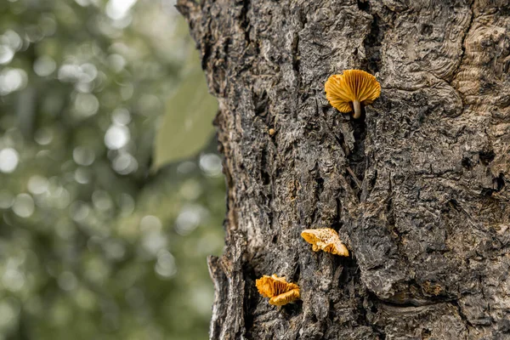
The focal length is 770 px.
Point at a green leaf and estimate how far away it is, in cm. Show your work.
Location: (185, 120)
Endpoints: (155, 170), (199, 63)
Apparent span = √((199 - 155)² + (170 - 63)²) = 116 px
Real span ≈ 8.0 cm
Distance from the camera = focal length × real span / apparent span = 770 × 8.0 / 116 = 53.1 cm
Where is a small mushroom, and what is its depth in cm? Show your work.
Location: (352, 90)
Endpoints: (325, 93), (380, 87)
Apparent span = √((380 - 325)² + (93 - 87)²) = 55 px
Real span ≈ 2.6 cm
Distance from the camera = focal length × real span / apparent span = 770 × 2.6 / 55 = 36.4 cm
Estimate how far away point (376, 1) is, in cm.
38.8
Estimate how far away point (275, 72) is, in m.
0.409
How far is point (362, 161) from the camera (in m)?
0.378
